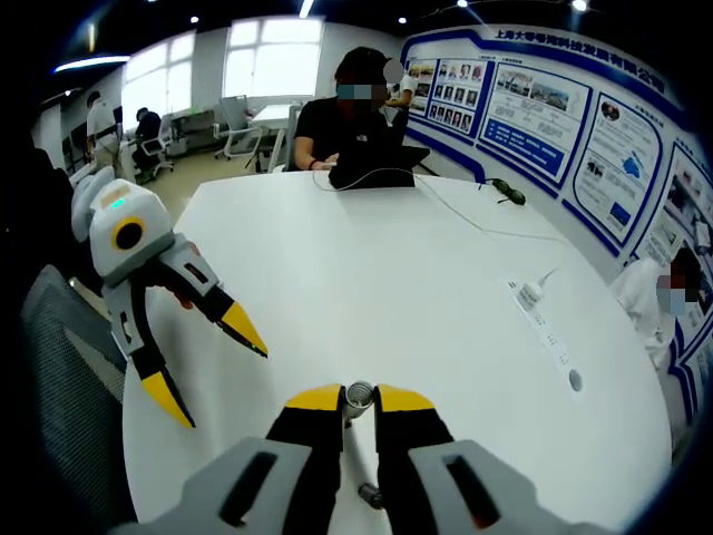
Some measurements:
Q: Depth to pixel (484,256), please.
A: 40.7 centimetres.
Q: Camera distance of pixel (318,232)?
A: 38.1 centimetres.
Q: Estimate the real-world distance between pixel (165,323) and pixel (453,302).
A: 38.4 centimetres.
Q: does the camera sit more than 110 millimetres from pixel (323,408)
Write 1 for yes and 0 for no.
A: 0
